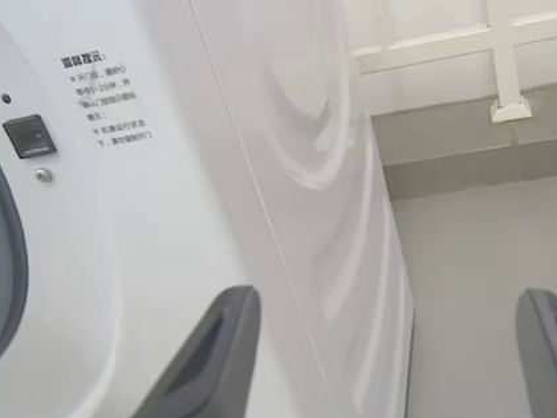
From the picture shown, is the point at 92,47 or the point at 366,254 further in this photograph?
the point at 366,254

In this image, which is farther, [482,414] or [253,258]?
[482,414]

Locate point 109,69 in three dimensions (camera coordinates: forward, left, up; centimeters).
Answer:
(32.6, 7.9, 6.5)

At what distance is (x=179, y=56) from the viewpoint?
0.336 meters

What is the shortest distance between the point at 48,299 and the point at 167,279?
0.103 metres

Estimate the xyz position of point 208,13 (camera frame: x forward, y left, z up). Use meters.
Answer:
(0.375, 0.038, 0.107)

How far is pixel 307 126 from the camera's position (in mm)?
523

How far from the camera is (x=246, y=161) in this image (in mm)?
392

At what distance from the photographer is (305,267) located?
0.464m

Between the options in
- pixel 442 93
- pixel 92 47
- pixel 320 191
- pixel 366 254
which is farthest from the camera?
pixel 442 93

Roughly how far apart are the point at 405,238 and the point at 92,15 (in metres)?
0.841

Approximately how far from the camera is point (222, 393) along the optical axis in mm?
89

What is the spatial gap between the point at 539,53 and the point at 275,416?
1.065 m

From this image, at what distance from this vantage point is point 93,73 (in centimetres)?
32.9

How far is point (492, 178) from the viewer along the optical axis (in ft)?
3.794

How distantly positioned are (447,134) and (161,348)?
92.1cm

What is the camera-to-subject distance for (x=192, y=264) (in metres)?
0.371

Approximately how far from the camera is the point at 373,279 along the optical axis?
26.48 inches

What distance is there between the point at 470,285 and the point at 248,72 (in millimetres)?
606

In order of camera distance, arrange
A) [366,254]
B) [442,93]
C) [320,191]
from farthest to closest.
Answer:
[442,93] > [366,254] > [320,191]

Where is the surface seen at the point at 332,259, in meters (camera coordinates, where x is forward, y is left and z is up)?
(0.534, -0.044, -0.042)

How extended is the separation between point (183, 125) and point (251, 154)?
71 mm

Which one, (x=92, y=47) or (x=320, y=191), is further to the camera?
(x=320, y=191)
